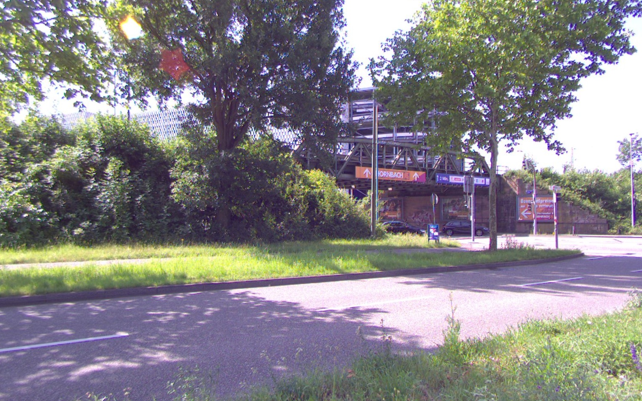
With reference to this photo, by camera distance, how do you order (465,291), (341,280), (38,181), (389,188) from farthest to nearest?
(389,188) > (38,181) > (341,280) > (465,291)

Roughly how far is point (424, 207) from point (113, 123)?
39.0m

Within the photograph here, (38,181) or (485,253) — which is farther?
(38,181)

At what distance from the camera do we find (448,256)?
14949 millimetres

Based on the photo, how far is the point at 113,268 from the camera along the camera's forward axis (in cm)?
943

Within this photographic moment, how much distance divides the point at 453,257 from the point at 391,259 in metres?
2.95

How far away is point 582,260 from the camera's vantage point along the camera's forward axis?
16106mm

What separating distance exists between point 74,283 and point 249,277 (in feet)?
12.1

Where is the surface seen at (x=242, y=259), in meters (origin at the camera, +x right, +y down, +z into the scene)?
(-2.30, 1.66, 11.94)

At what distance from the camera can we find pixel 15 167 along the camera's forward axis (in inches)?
790

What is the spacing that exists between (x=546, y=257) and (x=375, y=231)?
37.0 feet

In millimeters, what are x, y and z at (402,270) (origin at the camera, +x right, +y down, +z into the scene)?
(2370, 1994, 12434)

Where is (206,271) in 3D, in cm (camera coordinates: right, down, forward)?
(-284, 169, 1014)

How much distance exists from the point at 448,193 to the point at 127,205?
39909 millimetres

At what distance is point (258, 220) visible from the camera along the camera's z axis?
917 inches

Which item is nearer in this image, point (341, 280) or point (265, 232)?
point (341, 280)

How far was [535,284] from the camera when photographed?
32.3 feet

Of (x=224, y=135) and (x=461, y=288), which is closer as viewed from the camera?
(x=461, y=288)

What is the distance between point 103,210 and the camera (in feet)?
63.5

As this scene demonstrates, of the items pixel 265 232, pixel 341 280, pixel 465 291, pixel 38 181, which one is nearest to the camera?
pixel 465 291

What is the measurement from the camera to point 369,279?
10.8m

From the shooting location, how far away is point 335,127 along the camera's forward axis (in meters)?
21.9

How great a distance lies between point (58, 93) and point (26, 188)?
11708 mm
